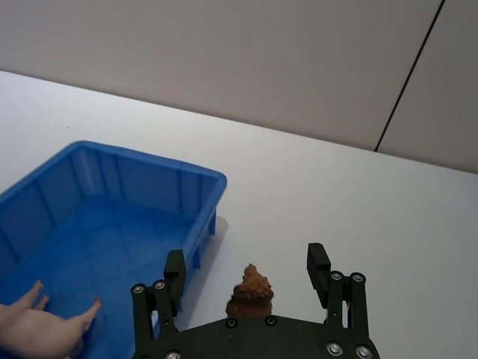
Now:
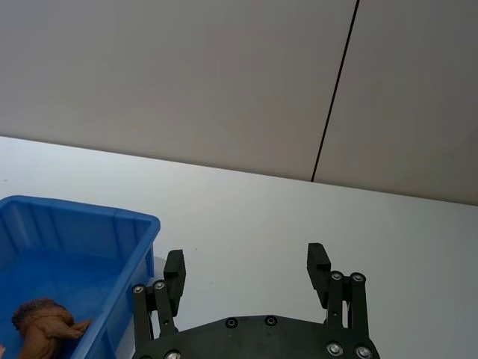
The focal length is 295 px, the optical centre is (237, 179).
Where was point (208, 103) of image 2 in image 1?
[272, 57]
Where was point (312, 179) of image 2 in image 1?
[376, 149]
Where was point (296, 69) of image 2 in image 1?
[379, 22]
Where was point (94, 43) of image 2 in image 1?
out of view
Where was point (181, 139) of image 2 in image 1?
[239, 96]
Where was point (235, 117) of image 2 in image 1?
[300, 74]
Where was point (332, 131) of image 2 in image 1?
[409, 96]
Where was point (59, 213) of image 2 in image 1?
[125, 162]
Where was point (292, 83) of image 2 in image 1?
[371, 38]
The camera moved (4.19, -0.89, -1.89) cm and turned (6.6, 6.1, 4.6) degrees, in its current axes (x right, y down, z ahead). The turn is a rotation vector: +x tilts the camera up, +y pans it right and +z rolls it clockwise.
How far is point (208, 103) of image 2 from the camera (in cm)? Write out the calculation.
In image 1: (272, 57)
Lens distortion: small
Without the rotation = (272, 57) rotated by (-6.6, -6.1, -4.6) degrees = (232, 95)
Shift in x = 232 - 208 = 24 px
Pixels from centre = 232 - 237 = -5 px
Depth = (focal length * move right - pixels from centre * move ahead) / shift = (295 * 4.19 - (-5) * (-1.89)) / 24 = (1236.05 - 9.45) / 24 = 1226.6 / 24 = 51.1 cm
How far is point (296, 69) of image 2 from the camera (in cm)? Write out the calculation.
In image 1: (379, 22)
Lens distortion: small
Without the rotation = (379, 22) rotated by (-6.6, -6.1, -4.6) degrees = (326, 60)
Shift in x = 326 - 296 = 30 px
Pixels from centre = 326 - 237 = 89 px
Depth = (focal length * move right - pixels from centre * move ahead) / shift = (295 * 4.19 - 89 * (-1.89)) / 30 = (1236.05 - (-168.21)) / 30 = 1404.26 / 30 = 46.8 cm
